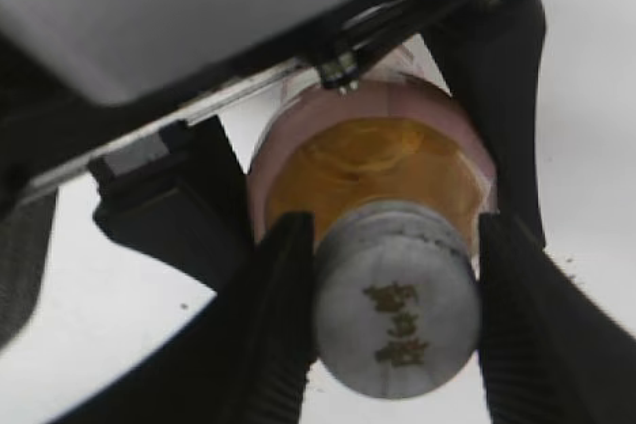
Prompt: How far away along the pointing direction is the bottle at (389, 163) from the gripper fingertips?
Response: Estimated 0.6 inches.

